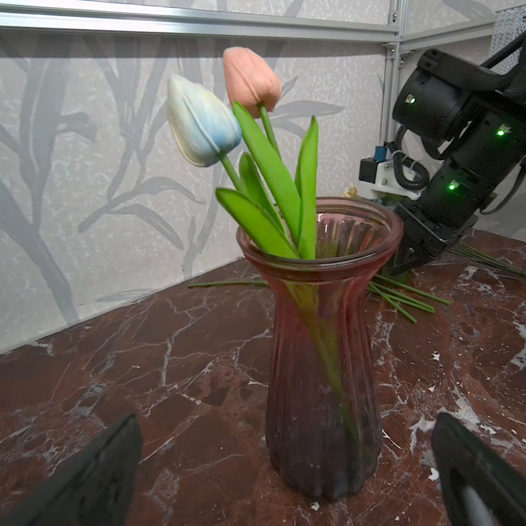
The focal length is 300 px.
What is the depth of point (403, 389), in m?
0.333
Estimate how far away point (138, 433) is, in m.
0.095
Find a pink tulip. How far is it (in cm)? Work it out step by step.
Location: (251, 82)
Endpoints: (223, 64), (278, 101)
Size in the image = sqrt((278 - 223)^2 + (101 - 64)^2) = 66 px
Actual size ≈ 4.0 cm
Depth = focal length * actual size / size in the image = 300 * 4.0 / 66 = 18.2 cm
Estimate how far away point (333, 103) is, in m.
0.705
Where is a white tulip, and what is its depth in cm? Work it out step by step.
Location: (201, 122)
Endpoints: (172, 131), (223, 103)
Size in the image = sqrt((223 - 172)^2 + (131 - 103)^2) = 58 px
Actual size ≈ 3.1 cm
Depth = focal length * actual size / size in the image = 300 * 3.1 / 58 = 16.0 cm
